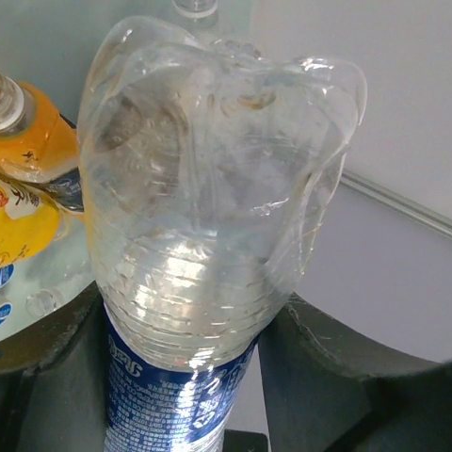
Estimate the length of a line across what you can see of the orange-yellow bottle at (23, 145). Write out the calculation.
True size ≈ 5.2 cm
Edge pixels: (7, 175), (49, 100)
Apparent size = √((49 − 7)² + (175 − 100)²) = 86 px
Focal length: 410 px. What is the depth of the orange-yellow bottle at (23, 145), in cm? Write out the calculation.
Depth = focal length × true size / apparent size = 410 × 5.2 / 86 = 24.8 cm
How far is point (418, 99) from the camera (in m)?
0.64
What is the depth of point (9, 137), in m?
0.23
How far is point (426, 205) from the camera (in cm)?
89.7
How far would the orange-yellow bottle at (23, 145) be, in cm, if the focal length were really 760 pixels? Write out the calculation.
Depth = focal length × true size / apparent size = 760 × 5.2 / 86 = 46.0 cm
